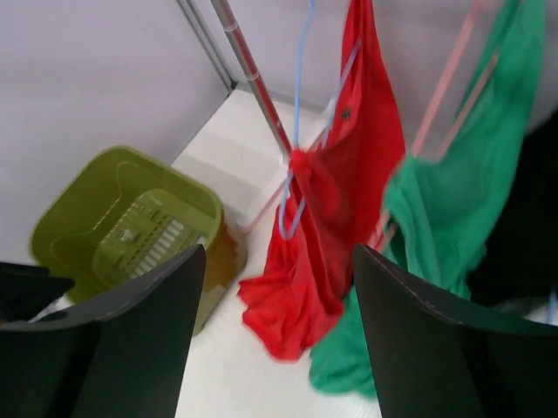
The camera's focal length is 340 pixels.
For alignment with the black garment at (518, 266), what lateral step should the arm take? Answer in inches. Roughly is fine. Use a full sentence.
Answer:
Measured sideways from the fingers, the position of the black garment at (518, 266) is 10 in right.
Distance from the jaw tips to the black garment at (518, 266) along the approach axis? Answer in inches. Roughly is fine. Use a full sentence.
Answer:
The remaining forward travel before the fingers are even with the black garment at (518, 266) is 4 in.
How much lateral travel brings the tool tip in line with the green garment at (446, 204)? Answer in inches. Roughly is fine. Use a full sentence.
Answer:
Measured sideways from the fingers, the position of the green garment at (446, 204) is 8 in right.
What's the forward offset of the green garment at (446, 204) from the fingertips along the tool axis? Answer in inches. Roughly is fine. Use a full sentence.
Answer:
The approach-axis offset between the TCP and the green garment at (446, 204) is 7 in.
